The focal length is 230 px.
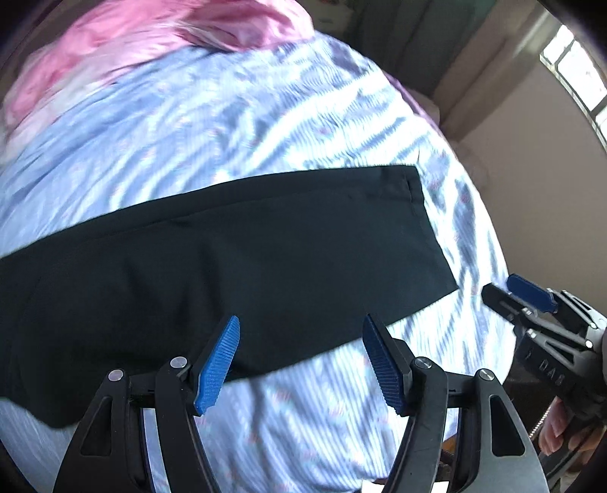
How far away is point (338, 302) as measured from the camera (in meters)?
0.24

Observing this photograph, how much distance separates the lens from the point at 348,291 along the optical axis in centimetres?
24.2

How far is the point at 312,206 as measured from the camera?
259mm

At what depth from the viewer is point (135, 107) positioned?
0.25m

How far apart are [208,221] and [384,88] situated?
41.3cm

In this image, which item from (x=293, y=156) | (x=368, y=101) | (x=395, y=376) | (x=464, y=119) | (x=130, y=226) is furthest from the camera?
(x=464, y=119)

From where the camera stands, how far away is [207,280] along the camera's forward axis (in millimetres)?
221

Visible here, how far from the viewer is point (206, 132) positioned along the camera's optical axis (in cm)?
26.6

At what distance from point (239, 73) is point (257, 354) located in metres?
0.42

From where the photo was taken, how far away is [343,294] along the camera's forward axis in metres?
0.24

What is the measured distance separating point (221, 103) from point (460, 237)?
409 millimetres

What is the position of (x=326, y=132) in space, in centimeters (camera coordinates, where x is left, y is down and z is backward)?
(-3.6, -17.5, -29.0)

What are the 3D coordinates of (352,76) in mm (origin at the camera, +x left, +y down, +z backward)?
(-101, -350, -344)

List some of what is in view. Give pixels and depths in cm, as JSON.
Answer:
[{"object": "striped floral bedsheet", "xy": [265, 125], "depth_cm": 27.7}, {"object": "black pants", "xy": [242, 258], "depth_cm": 23.3}]

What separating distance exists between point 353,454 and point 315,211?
302 mm

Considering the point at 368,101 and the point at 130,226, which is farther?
the point at 368,101

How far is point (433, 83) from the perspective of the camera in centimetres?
80.1

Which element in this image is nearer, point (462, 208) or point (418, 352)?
point (418, 352)
